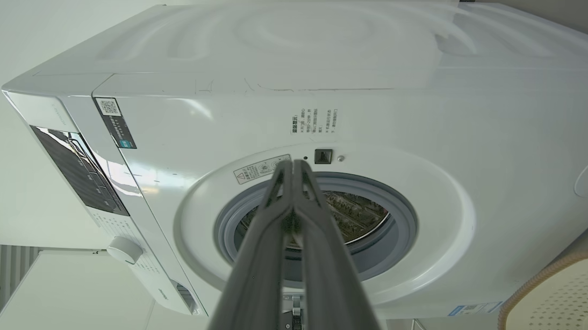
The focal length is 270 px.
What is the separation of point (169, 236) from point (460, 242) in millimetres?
482

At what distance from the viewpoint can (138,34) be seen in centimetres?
41.4

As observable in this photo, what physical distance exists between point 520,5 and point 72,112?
0.872m

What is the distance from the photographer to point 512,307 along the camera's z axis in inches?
17.95

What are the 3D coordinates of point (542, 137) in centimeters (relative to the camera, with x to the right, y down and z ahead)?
(28.4, -3.1, 29.6)

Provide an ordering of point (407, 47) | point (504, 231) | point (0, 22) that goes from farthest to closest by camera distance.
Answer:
point (0, 22) > point (504, 231) > point (407, 47)

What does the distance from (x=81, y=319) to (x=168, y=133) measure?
1.458 m

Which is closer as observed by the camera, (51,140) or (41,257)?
(51,140)

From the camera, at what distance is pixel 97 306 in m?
1.247

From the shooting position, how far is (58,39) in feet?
2.405

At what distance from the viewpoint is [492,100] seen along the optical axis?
0.868 ft

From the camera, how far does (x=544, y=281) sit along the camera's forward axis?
1.293ft

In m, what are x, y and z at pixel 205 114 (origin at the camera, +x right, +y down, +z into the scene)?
(-0.092, -0.053, 0.272)

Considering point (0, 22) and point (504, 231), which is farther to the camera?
point (0, 22)

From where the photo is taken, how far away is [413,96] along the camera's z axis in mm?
260

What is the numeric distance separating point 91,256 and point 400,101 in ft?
5.928

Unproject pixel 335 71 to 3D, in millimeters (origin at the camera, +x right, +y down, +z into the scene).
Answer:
(46, -103, 289)

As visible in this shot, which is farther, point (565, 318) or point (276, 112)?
point (565, 318)

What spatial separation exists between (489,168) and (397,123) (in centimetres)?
14.8

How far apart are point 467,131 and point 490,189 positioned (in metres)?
0.117

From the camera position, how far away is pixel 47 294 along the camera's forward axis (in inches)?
50.40

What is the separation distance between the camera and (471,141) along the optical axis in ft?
0.978

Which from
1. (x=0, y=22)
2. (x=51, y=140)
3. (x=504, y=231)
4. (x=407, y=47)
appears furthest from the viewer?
(x=0, y=22)
